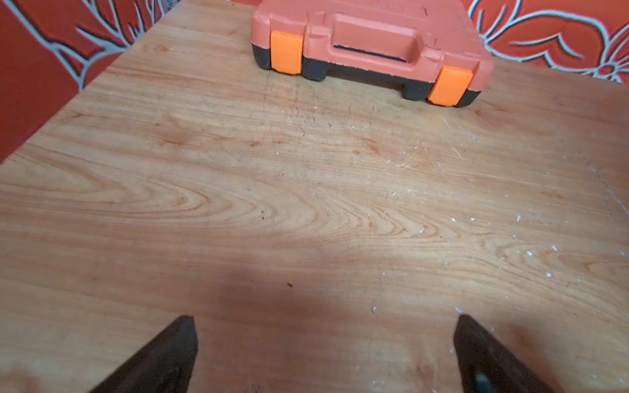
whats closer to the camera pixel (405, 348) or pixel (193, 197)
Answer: Pixel (405, 348).
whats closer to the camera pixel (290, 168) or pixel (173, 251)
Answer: Pixel (173, 251).
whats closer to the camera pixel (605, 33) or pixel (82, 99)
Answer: Pixel (82, 99).
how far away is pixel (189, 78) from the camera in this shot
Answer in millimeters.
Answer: 278 mm.
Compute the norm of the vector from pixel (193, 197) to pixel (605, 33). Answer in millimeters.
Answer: 592 mm.
